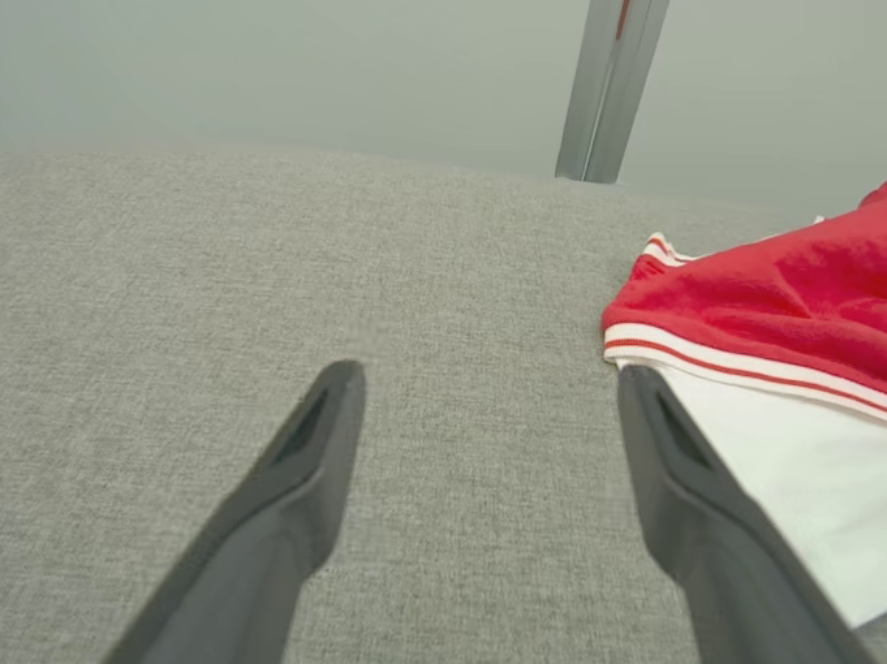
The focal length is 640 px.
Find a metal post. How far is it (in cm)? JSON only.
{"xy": [621, 34], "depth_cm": 62.4}
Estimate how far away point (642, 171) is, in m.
0.71
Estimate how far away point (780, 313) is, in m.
0.26
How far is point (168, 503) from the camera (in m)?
0.18
